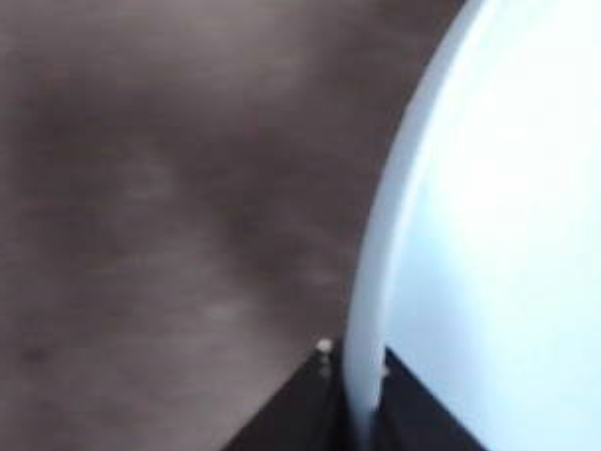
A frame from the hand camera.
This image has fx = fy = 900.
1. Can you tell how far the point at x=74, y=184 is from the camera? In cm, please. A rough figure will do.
30
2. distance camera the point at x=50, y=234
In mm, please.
298
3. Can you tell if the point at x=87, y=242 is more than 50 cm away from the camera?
no
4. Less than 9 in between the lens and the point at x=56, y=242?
no
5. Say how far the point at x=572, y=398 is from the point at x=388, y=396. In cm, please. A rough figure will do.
8
